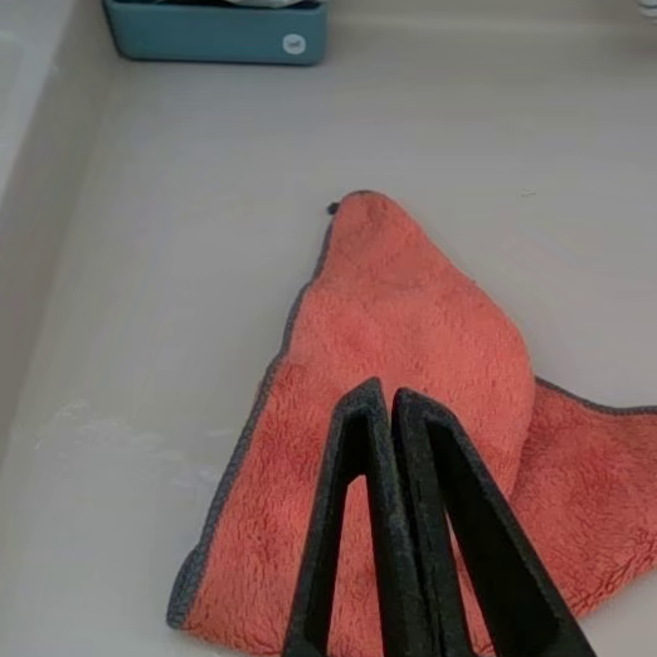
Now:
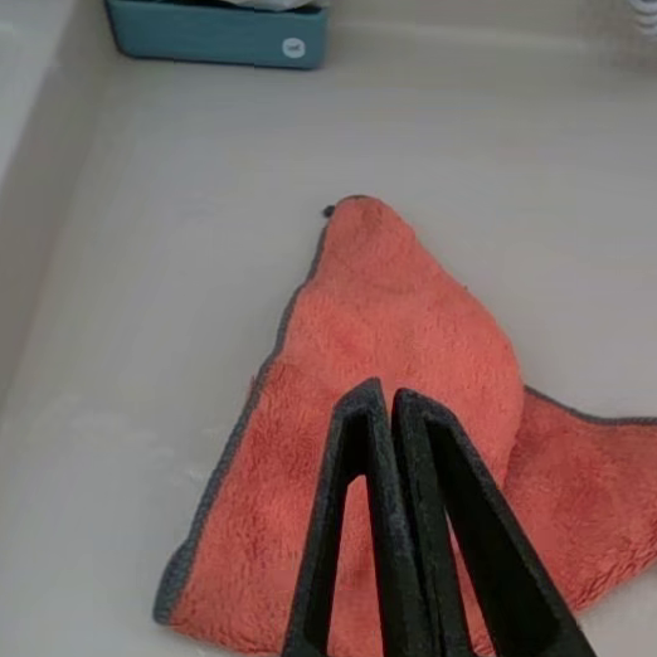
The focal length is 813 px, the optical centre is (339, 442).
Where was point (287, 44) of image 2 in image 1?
[287, 41]
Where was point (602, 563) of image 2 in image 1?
[618, 555]
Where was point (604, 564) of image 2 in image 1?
[621, 557]
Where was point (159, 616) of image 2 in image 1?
[172, 620]
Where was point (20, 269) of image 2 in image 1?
[26, 277]
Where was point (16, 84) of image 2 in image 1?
[17, 92]
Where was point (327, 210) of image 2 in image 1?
[332, 207]
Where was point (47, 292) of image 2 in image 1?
[53, 299]
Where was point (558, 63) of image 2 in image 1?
[561, 50]
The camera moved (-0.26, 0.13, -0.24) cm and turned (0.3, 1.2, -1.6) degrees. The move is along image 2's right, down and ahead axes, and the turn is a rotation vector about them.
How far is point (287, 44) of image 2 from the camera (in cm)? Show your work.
Match in image 1: (287, 41)
Lens distortion: small
With the camera's turn undone = (287, 41) rotated by (-0.3, -1.2, 1.6) degrees = (281, 44)
Shift in x = 281 - 287 = -6 px, too small to triangulate
Depth ~ 39.8 cm
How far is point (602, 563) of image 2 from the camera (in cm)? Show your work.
Match in image 1: (618, 555)
Lens distortion: small
With the camera's turn undone = (618, 555) rotated by (-0.3, -1.2, 1.6) degrees = (596, 566)
Shift in x = 596 - 602 = -6 px, too small to triangulate
Depth ~ 27.9 cm
